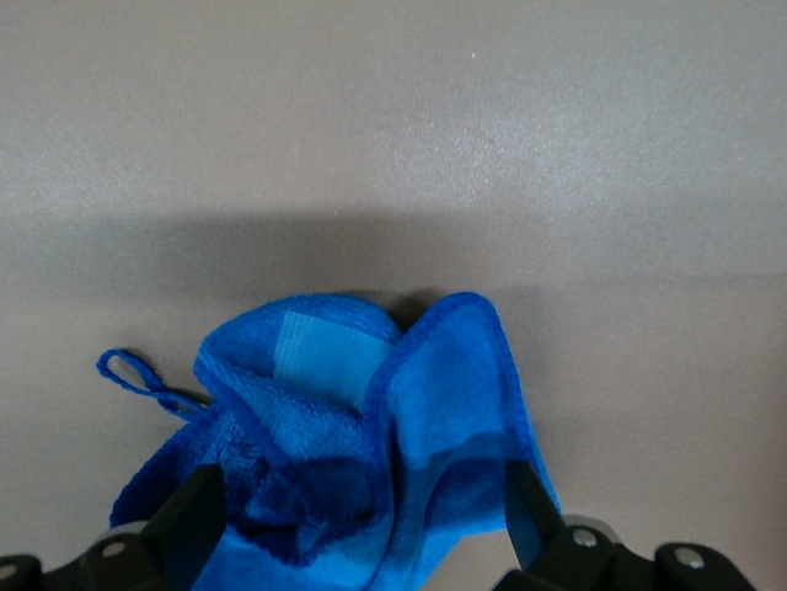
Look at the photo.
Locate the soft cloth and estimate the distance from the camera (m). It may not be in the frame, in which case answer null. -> (357, 430), 0.14 meters
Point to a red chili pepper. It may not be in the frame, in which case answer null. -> null
